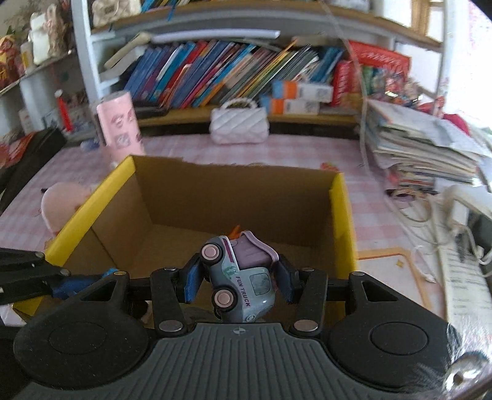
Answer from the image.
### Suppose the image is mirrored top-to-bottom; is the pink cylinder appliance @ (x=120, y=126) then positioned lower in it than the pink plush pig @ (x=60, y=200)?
yes

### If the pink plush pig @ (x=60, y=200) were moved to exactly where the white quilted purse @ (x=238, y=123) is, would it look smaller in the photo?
yes

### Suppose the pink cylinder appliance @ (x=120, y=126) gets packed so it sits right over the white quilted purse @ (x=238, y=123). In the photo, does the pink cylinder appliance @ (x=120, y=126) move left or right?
right

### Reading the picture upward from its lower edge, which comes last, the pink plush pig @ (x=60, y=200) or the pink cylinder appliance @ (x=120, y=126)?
the pink cylinder appliance

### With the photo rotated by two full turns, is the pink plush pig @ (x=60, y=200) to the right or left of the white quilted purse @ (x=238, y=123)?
left

